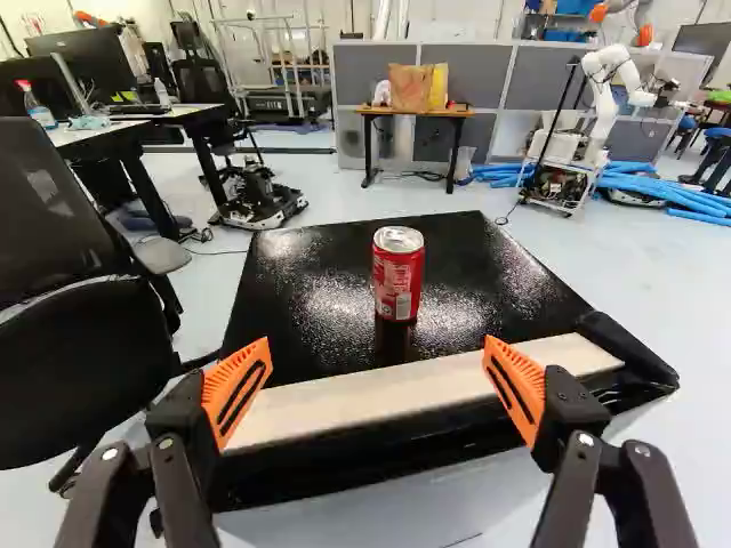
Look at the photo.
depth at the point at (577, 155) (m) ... 2.3
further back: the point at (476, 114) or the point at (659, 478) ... point at (476, 114)
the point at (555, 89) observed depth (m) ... 2.5
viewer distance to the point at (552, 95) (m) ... 2.6
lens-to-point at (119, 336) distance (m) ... 0.7
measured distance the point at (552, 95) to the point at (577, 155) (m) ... 0.8
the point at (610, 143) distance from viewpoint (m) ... 2.8
